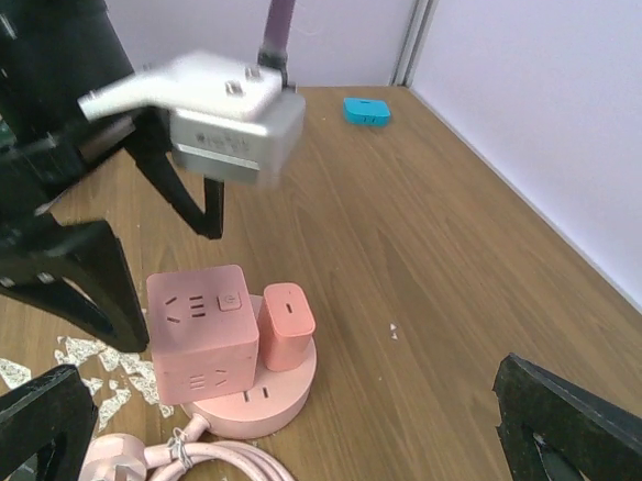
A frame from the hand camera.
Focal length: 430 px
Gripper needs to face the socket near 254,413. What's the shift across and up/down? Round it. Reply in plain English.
1 inch to the left and 6 inches down in the end effector's frame.

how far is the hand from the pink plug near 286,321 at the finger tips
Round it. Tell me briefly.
Something like 7 inches.

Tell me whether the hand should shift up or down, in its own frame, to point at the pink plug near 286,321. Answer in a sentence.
To aim directly at the pink plug near 286,321, the end effector must shift, in its own frame, down.

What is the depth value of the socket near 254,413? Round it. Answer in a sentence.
It's about 11 inches away.

